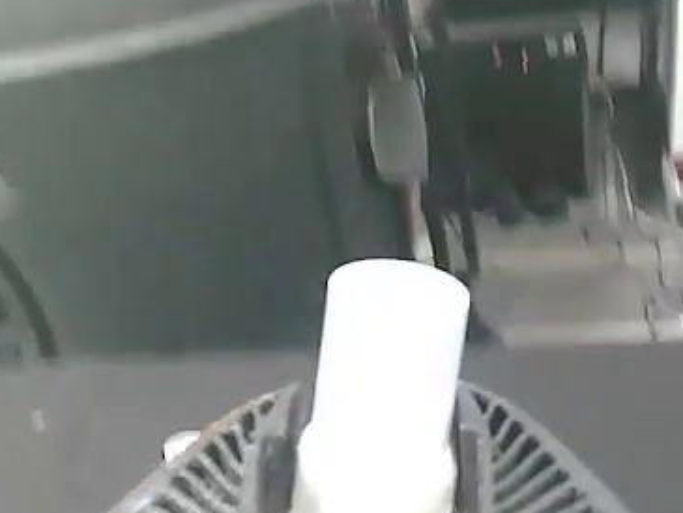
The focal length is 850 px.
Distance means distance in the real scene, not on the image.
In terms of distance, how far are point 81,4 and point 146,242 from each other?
0.737ft

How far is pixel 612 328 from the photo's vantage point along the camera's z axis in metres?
1.47

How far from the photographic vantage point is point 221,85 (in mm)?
736

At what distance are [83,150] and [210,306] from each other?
0.671 feet

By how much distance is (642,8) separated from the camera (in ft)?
4.99

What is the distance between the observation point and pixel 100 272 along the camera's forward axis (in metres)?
0.86

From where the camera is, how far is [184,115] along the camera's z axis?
0.75 meters

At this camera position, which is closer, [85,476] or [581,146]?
[85,476]

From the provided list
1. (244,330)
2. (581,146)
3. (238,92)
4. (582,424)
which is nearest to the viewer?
(582,424)

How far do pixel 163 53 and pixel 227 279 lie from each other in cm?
24.4

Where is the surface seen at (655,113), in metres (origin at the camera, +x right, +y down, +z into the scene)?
(0.614, -0.280, 1.621)

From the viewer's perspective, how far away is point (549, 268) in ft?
5.34

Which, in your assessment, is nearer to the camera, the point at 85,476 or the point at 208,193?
the point at 85,476

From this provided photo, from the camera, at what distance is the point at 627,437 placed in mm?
457

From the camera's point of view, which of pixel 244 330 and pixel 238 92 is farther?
pixel 244 330

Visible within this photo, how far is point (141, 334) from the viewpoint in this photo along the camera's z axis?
35.59 inches

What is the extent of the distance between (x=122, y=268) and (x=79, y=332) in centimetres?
10.3

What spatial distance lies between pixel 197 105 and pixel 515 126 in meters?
1.05

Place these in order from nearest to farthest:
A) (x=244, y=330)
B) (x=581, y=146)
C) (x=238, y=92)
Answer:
(x=238, y=92) → (x=244, y=330) → (x=581, y=146)

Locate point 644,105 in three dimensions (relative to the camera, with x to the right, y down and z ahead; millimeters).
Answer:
(592, -295, 1623)

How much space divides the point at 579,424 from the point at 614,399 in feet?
0.09

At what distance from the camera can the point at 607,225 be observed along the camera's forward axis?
1.68 metres

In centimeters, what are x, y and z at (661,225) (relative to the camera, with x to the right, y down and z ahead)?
(62.8, -6.1, 162.8)
